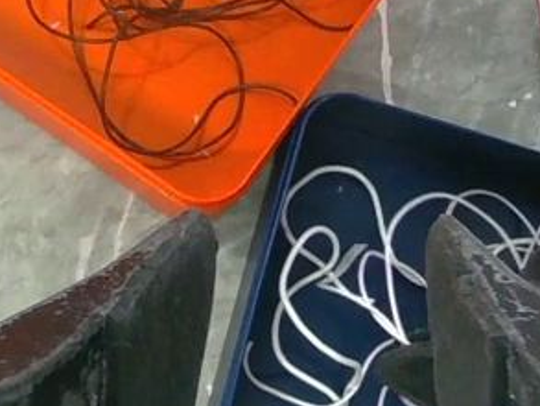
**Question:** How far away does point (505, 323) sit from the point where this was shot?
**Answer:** Point (505, 323) sits about 90mm away.

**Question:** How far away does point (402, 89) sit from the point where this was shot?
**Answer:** Point (402, 89) sits about 403mm away.

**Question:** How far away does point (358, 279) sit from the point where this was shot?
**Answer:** Point (358, 279) sits about 382mm away.

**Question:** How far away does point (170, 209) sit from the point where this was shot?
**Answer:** Point (170, 209) sits about 356mm away.

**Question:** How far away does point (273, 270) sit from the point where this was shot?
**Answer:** Point (273, 270) sits about 375mm away.

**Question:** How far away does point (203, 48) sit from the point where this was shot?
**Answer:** Point (203, 48) sits about 387mm away.

